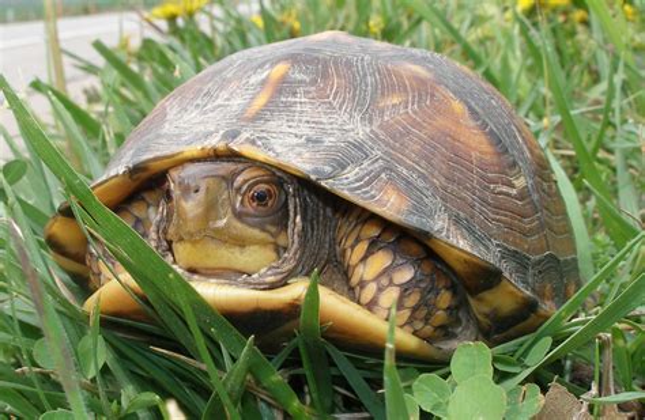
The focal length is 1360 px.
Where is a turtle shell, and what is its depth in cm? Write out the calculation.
Position in the image: (374, 159)
Endpoints: (166, 98), (566, 216)
Span in pixels = sqrt((566 - 166)^2 + (216 - 98)^2) = 417 px
Actual span: about 10.5 cm
Distance = focal length * actual span / span in pixels = 1360 * 10.5 / 417 = 34.2 cm
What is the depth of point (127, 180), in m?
0.34
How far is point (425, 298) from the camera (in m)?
0.33
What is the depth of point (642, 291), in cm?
29.6
